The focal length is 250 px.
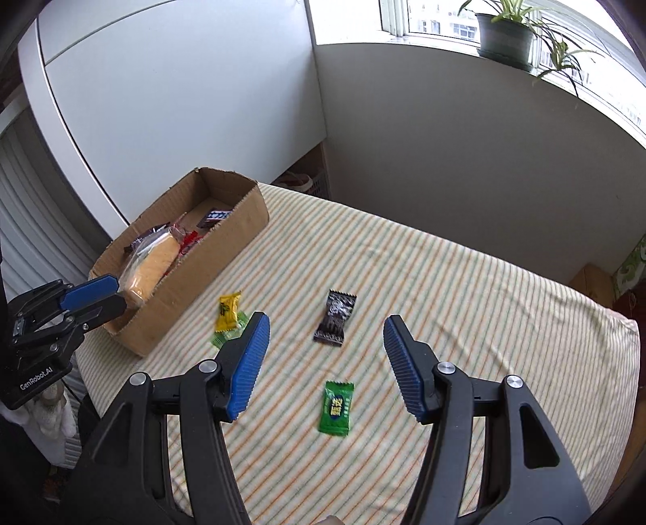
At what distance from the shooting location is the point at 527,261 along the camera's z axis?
606 millimetres

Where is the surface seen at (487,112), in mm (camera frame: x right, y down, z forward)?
(377, -331, 414)

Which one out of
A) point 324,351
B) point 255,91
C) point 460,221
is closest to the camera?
point 324,351

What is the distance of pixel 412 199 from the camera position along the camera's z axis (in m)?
0.738

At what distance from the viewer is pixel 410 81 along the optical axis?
18.51 inches

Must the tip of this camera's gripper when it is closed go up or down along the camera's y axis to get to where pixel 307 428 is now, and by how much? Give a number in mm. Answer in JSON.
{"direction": "down", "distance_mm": 109}

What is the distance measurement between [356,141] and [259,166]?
31.5 centimetres

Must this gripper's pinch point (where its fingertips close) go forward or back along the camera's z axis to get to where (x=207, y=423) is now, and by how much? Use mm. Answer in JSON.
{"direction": "back", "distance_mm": 81}

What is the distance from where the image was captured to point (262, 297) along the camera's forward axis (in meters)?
0.262

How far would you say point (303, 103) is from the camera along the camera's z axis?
1.957 feet

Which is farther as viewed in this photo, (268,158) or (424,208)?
(424,208)

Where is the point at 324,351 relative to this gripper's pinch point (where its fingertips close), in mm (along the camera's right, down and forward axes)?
(-1, 51, 88)

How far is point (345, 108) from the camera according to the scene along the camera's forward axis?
0.630 metres

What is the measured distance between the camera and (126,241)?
293 millimetres

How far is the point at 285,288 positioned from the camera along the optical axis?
0.265 meters

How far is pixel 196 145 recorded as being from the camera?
0.401 meters

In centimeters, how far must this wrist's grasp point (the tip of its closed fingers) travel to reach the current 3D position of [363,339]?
10.5

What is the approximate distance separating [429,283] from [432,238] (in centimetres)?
6.2

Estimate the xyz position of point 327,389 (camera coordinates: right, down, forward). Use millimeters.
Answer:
(3, 115, 191)

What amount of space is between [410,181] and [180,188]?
612 millimetres

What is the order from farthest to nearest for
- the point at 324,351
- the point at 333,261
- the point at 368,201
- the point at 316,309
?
the point at 368,201 → the point at 333,261 → the point at 316,309 → the point at 324,351

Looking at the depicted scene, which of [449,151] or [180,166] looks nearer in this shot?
[180,166]

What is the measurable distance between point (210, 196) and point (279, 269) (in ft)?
0.722

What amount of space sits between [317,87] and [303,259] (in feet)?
1.944

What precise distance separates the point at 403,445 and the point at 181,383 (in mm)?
183

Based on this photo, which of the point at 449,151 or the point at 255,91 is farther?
the point at 449,151

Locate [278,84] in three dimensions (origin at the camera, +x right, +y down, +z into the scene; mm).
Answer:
(-111, -416, 497)
